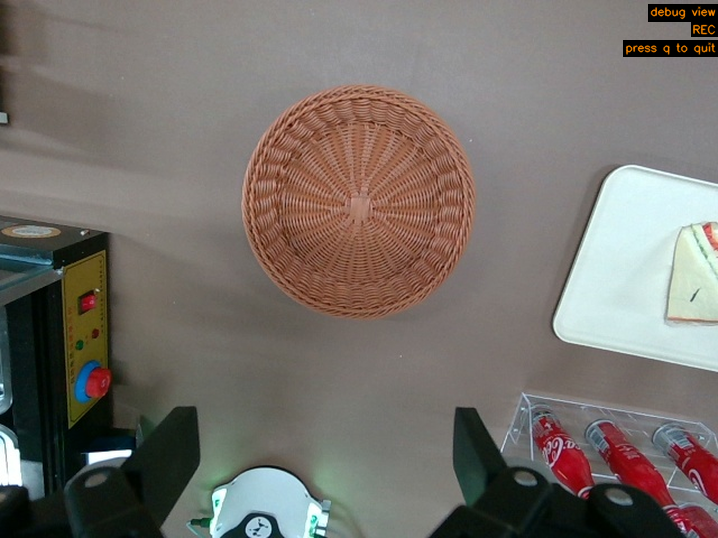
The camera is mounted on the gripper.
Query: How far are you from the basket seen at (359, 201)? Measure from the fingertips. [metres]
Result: Looks like 0.449 metres.
